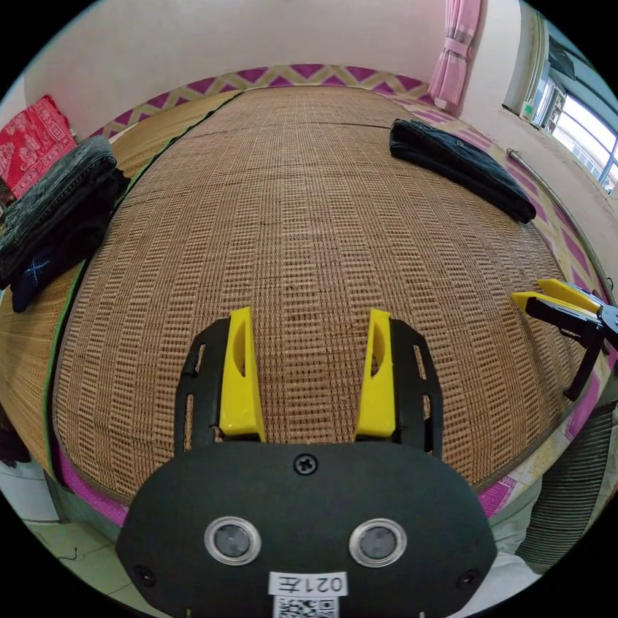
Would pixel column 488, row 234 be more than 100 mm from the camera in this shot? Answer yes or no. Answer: yes
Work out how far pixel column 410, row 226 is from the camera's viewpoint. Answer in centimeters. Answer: Somewhere near 17.9 cm.
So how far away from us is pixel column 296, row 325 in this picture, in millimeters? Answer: Pixel column 296, row 325 sits about 137 mm away.
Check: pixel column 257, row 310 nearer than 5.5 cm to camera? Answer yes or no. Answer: no
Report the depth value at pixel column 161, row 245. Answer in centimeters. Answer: The depth is 16.7 cm.
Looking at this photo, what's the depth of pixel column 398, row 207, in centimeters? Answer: It's about 19.0 cm away.
